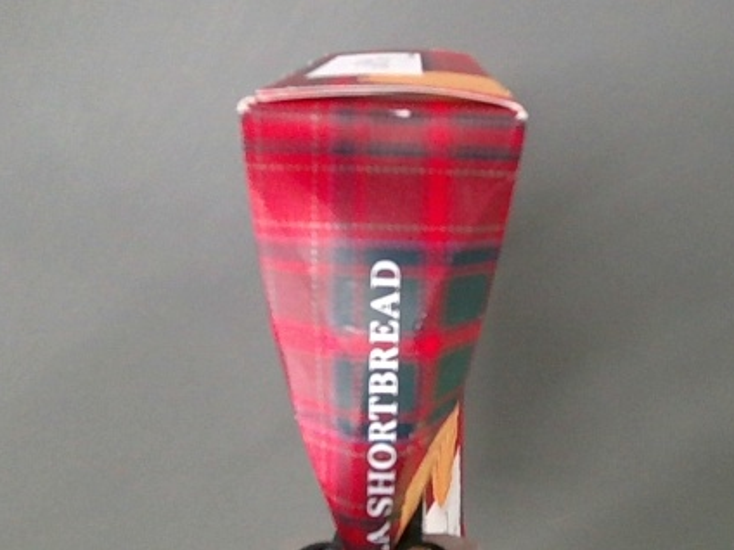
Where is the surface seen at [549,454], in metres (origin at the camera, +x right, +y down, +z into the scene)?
(0.105, 0.103, 0.377)

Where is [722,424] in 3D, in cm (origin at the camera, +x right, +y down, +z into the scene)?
(20.5, 8.7, 36.8)

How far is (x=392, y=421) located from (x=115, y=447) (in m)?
0.322

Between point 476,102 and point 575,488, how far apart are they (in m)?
0.342

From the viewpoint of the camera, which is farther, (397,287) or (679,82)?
(679,82)

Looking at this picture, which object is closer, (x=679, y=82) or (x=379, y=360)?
(x=379, y=360)

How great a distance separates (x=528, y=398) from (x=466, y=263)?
28.8cm

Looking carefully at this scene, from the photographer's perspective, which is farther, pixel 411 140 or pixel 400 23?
pixel 400 23

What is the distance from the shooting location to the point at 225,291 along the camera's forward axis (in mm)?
359

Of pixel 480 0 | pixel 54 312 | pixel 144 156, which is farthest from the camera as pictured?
pixel 54 312

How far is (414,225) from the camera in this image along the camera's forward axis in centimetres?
9.8

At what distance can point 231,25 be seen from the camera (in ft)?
1.066

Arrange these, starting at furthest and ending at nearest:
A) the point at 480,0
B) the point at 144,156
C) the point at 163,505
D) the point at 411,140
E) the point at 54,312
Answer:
the point at 163,505 → the point at 54,312 → the point at 144,156 → the point at 480,0 → the point at 411,140

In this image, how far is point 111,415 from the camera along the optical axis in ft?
1.249

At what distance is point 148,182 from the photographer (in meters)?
0.346

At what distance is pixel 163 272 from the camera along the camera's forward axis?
0.358 metres

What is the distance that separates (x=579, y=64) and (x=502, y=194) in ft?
0.833

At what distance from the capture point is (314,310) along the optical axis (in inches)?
4.11

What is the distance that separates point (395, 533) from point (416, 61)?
78mm

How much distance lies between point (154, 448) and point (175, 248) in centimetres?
11.7

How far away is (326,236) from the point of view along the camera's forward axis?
100mm

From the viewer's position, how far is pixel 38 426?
384 millimetres

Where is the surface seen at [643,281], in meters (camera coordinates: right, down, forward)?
(0.148, 0.003, 0.348)
